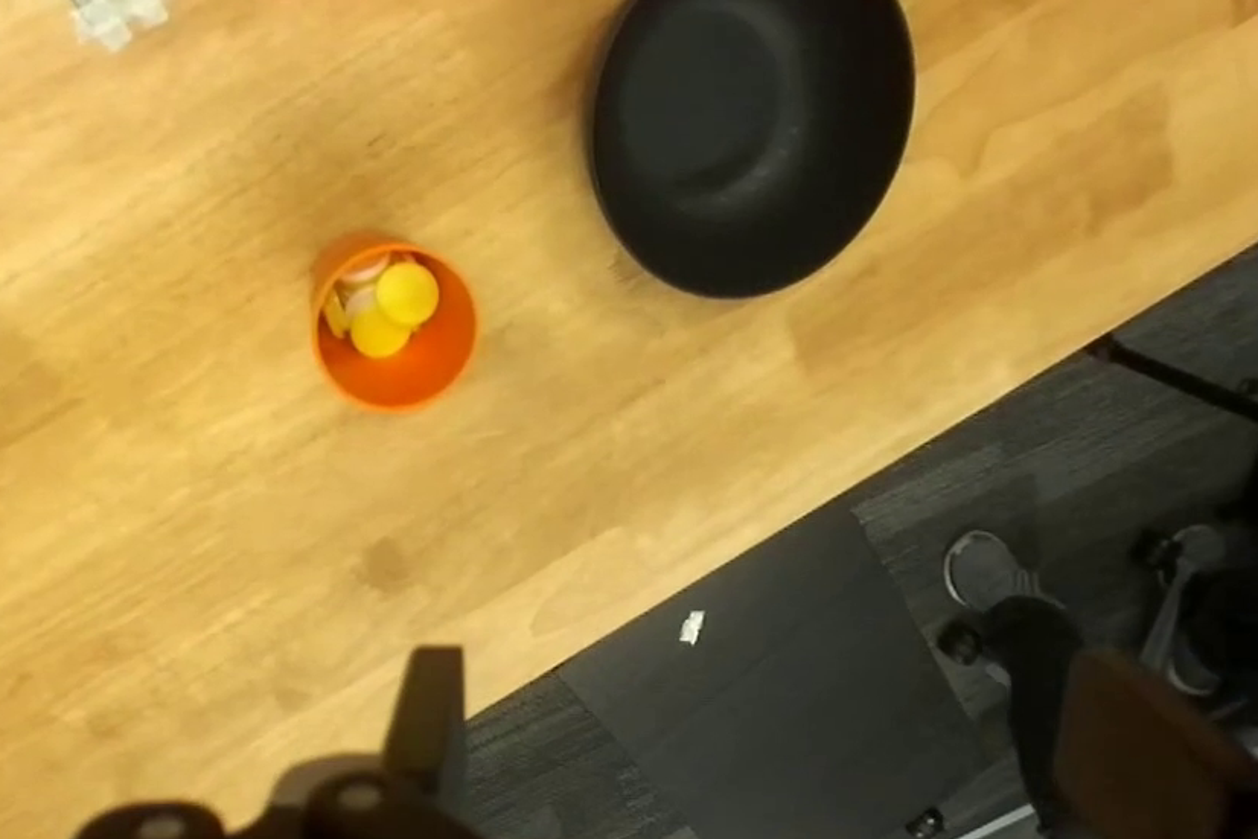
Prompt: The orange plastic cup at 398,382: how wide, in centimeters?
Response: 8.0 centimeters

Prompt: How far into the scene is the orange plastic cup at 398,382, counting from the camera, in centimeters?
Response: 54.6 centimeters

